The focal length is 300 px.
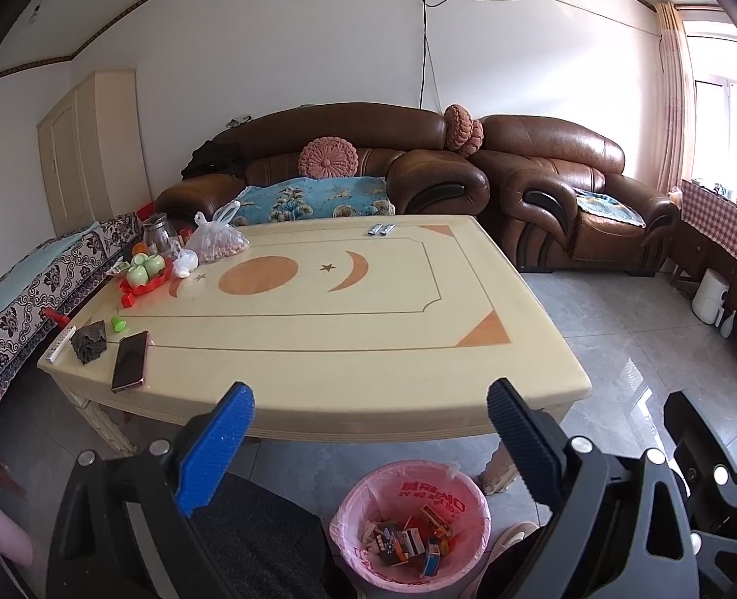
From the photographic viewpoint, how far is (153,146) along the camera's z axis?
6.451 feet

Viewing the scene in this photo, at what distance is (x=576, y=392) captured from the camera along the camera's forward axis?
0.369 m

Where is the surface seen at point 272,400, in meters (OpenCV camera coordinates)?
(-0.138, 0.144, 0.400)

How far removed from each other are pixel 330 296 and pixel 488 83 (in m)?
2.109

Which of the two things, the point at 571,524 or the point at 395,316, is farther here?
the point at 395,316

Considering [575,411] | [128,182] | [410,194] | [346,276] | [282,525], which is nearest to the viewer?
[282,525]

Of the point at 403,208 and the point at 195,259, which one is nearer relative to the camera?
the point at 195,259

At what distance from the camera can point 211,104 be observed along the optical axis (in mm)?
1800

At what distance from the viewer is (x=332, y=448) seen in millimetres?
804

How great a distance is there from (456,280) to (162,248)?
2.923 ft

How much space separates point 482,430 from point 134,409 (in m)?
0.621

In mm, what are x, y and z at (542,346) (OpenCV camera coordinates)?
(298, 80, 454)

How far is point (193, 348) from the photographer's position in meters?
0.494

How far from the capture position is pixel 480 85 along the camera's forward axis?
1.681m

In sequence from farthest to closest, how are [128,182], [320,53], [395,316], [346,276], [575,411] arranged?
[128,182], [320,53], [575,411], [346,276], [395,316]

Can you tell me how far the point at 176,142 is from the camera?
1.963 metres

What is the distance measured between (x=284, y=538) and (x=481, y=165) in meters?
1.900

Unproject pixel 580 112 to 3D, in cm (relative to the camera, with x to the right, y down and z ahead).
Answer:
(169.5, -151.2, 163.6)

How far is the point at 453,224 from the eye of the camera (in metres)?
0.920

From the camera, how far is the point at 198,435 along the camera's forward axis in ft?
0.254

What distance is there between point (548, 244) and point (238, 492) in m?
1.710

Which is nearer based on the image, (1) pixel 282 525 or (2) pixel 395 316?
(1) pixel 282 525

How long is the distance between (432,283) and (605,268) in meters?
1.587
